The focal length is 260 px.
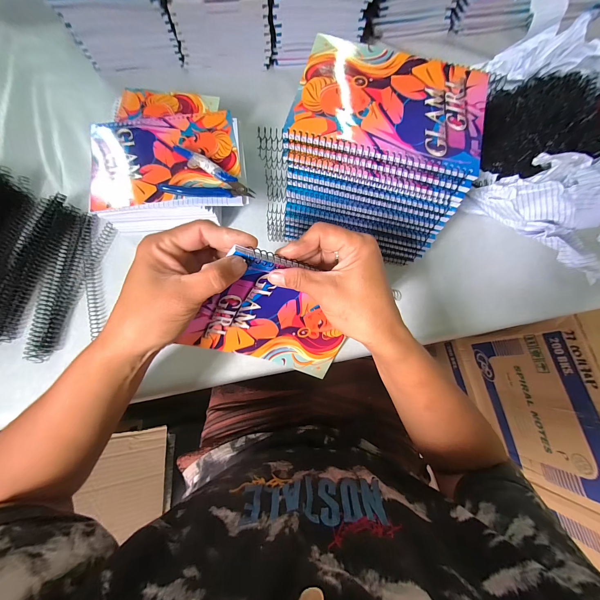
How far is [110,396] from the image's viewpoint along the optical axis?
0.212 m

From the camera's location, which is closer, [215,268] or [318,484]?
[215,268]

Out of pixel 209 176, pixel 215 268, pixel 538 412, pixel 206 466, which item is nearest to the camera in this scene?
pixel 215 268

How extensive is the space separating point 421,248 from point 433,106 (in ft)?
0.509

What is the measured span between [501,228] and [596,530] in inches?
21.39

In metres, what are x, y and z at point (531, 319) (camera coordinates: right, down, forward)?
(0.343, 0.029, 0.391)

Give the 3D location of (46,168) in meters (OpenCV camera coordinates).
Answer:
(-0.421, -0.219, 0.440)

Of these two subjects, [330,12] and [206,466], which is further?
[330,12]

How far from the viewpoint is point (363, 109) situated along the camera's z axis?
275 millimetres

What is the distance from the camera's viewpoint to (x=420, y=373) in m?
0.217

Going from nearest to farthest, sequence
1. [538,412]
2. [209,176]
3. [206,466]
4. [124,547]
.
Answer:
[124,547]
[209,176]
[206,466]
[538,412]

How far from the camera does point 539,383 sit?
1.659ft

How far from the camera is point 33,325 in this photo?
0.346 m

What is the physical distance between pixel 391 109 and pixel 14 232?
52.3 centimetres

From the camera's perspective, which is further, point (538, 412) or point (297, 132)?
point (538, 412)

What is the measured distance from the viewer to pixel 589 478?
17.45 inches

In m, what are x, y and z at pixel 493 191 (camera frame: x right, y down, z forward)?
(0.264, -0.149, 0.361)

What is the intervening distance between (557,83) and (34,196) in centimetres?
79.2

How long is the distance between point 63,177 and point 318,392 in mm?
534

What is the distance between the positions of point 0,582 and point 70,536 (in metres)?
0.043

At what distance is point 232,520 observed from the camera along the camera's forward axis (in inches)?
8.57

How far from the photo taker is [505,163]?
1.301 ft

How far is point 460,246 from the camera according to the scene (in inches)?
16.17
